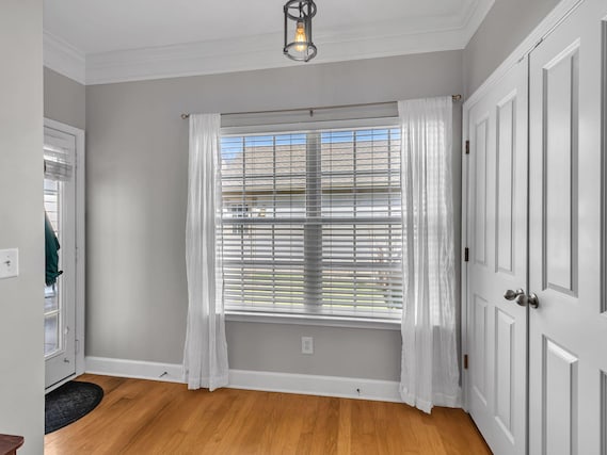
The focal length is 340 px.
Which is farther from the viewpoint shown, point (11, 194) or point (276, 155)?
point (276, 155)

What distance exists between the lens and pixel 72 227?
285 cm

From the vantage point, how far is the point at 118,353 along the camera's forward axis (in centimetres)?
295

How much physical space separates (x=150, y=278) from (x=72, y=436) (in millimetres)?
1169

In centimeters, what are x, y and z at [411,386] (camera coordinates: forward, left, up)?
(241, -75, -111)

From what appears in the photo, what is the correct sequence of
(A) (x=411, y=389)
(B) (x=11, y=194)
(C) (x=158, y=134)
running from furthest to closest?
1. (C) (x=158, y=134)
2. (A) (x=411, y=389)
3. (B) (x=11, y=194)

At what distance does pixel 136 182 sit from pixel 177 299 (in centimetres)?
106

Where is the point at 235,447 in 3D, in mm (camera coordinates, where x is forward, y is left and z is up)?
(2028, 407, -1307)

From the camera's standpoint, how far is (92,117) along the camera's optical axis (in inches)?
117

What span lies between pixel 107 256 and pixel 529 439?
315 centimetres

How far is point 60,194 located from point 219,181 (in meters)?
1.32

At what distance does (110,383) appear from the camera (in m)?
2.81

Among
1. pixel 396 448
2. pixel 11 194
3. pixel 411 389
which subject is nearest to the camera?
pixel 11 194

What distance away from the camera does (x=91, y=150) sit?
2965 mm

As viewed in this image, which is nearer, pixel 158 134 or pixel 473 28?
pixel 473 28

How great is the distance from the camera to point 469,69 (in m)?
2.34

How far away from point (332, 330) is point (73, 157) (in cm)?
258

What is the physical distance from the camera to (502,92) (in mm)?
1825

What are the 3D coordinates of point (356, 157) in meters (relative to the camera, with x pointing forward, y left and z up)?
(2.59, -0.40, 0.53)

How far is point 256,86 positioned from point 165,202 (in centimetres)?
120

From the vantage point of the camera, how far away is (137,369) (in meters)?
2.91

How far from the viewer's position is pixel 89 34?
8.51 feet

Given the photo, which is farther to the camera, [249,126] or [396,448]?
[249,126]
